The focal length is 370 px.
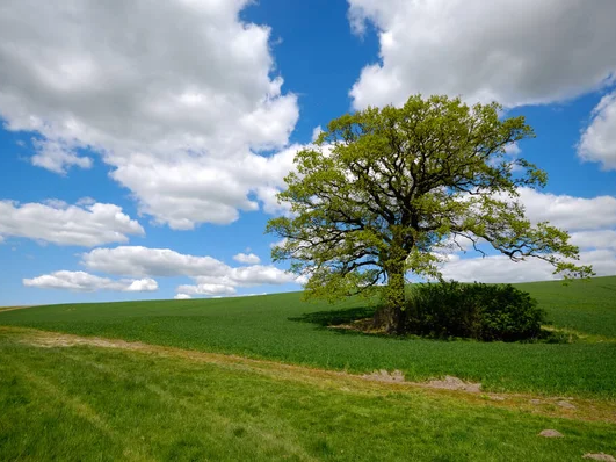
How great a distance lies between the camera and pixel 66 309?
68.6 m

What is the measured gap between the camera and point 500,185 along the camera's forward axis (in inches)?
1243

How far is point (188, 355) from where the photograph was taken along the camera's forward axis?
20882 millimetres

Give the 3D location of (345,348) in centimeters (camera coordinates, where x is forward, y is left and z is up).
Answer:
(2240, -225, -712)

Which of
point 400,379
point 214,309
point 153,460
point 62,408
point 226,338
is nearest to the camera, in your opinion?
point 153,460

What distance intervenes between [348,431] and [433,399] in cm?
527

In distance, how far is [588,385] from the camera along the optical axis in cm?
1505

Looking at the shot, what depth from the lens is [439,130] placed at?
29739mm

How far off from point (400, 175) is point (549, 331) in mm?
17759

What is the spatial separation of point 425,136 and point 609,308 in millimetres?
32506

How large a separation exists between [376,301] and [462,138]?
24.2 meters

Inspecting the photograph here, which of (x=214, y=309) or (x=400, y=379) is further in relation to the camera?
(x=214, y=309)

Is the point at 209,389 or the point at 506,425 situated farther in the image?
the point at 209,389

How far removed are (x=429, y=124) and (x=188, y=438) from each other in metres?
27.4

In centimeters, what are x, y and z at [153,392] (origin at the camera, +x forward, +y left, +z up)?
(1140, 477, -500)

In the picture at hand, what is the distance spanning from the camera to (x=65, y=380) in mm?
11761

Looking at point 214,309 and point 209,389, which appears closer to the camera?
point 209,389

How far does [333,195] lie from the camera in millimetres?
32401

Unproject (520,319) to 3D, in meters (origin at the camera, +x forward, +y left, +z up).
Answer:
(29.95, -17.08, -7.14)

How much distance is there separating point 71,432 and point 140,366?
840 centimetres

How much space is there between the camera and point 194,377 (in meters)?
14.5

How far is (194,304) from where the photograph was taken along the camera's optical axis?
228 ft

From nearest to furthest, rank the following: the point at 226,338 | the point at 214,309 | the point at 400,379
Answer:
the point at 400,379, the point at 226,338, the point at 214,309
